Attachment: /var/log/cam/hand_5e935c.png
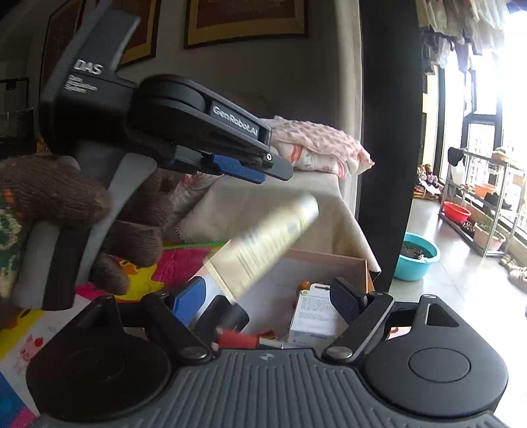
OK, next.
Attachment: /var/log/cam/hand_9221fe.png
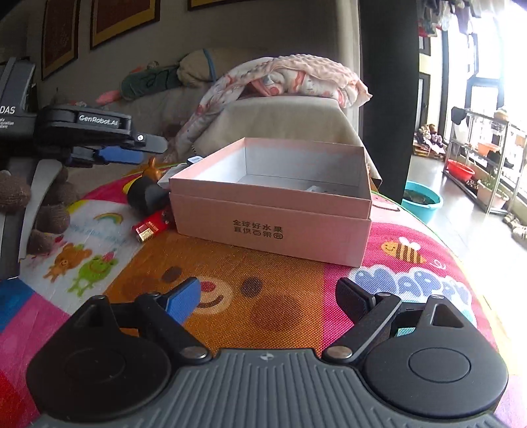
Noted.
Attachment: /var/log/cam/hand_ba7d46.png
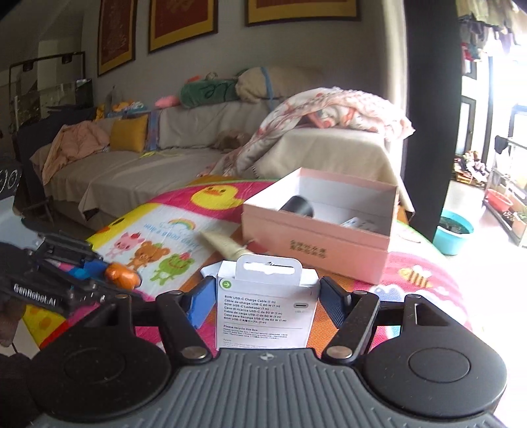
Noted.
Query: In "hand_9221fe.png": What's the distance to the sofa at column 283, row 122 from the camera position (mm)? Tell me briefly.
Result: The sofa at column 283, row 122 sits about 465 mm away.
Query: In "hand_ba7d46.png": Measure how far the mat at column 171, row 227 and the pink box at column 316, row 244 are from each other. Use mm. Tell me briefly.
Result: My estimate is 250 mm.
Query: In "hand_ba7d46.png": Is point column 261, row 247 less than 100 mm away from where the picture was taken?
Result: no
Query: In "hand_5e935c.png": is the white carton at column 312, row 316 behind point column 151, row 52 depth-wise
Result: no
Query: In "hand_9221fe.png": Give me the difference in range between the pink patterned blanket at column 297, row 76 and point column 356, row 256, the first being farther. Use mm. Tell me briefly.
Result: Approximately 258 mm.
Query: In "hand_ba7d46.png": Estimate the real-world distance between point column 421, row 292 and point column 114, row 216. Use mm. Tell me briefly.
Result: 1220 mm
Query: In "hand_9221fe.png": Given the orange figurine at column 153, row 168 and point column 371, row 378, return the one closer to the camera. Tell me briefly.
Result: Point column 371, row 378, by the look of it.
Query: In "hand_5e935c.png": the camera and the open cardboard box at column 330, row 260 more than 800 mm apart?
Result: no
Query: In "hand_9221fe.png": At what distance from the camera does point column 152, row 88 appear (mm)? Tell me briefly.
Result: The camera is 1033 mm from point column 152, row 88.
